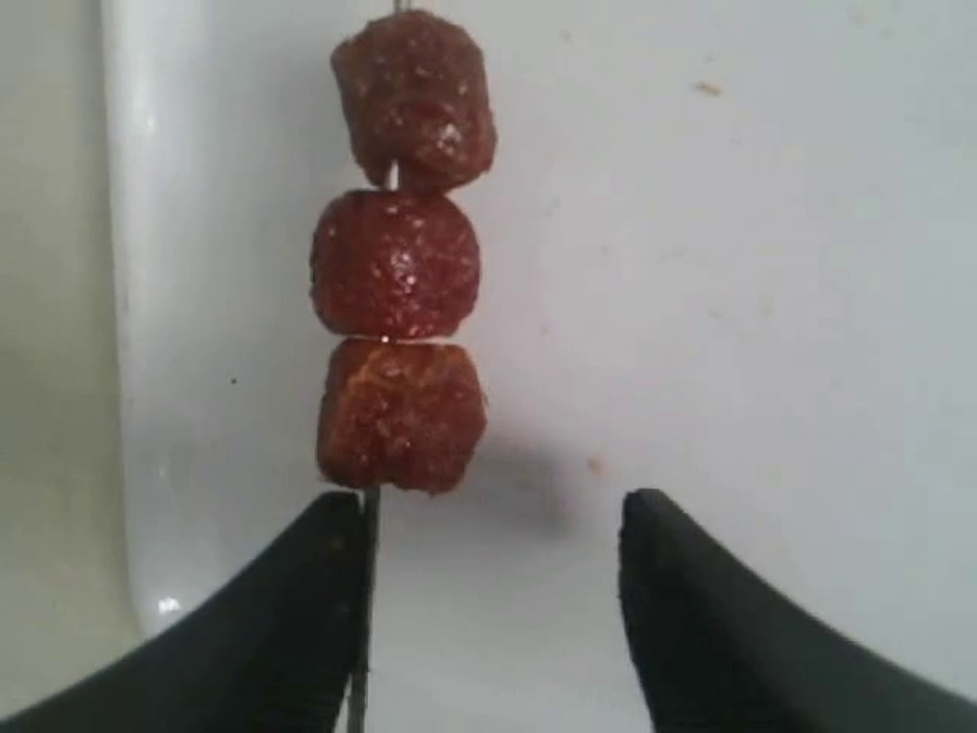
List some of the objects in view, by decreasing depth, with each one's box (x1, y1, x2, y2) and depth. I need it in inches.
white cutting board: [105, 0, 977, 731], 4.8 in
red meat chunk: [318, 339, 487, 495], 4.1 in
red meat chunk: [310, 191, 481, 341], 4.1 in
red meat chunk: [331, 11, 498, 192], 4.0 in

